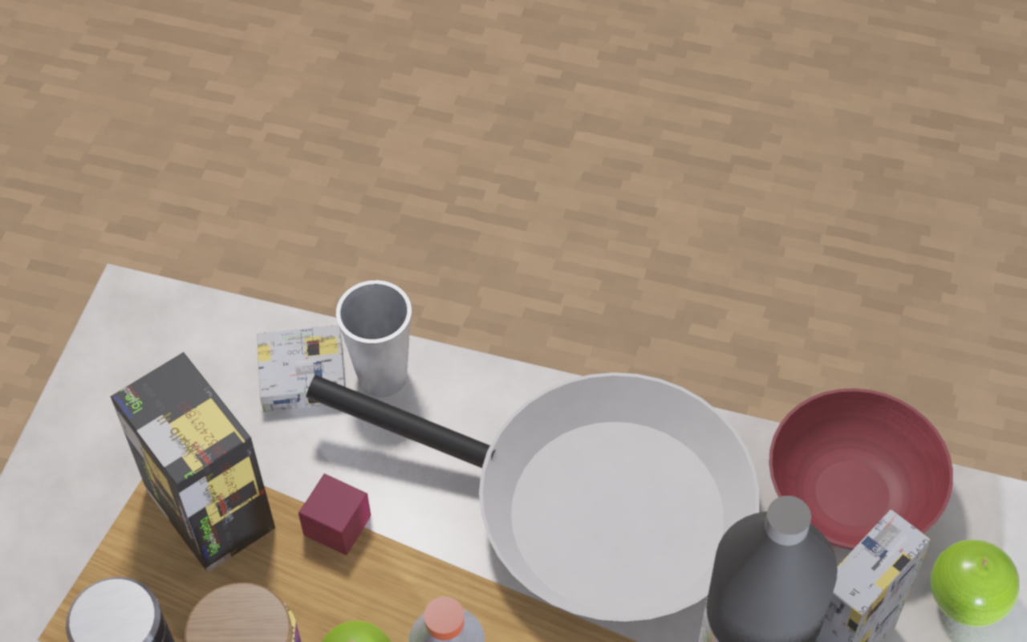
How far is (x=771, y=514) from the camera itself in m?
1.213

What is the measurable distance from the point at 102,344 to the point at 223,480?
0.290 meters

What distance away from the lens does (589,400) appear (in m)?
1.598

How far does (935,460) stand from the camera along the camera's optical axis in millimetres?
1546

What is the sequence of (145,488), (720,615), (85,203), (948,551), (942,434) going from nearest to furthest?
1. (720,615)
2. (948,551)
3. (145,488)
4. (942,434)
5. (85,203)

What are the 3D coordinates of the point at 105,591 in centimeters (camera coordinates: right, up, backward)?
(-32.3, -21.4, -140.6)

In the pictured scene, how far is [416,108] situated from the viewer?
294.7 cm

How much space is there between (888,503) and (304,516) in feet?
1.672

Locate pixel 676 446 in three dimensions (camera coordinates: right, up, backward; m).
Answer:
(0.146, -0.113, -1.595)

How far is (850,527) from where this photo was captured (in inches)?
60.95

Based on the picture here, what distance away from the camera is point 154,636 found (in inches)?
54.71

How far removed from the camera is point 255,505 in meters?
1.505

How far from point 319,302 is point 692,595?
1.352 metres

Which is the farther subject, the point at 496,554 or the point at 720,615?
the point at 496,554

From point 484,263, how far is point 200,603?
56.41 inches

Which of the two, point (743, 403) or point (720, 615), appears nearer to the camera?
point (720, 615)

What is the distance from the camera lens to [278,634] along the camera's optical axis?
1.372 metres
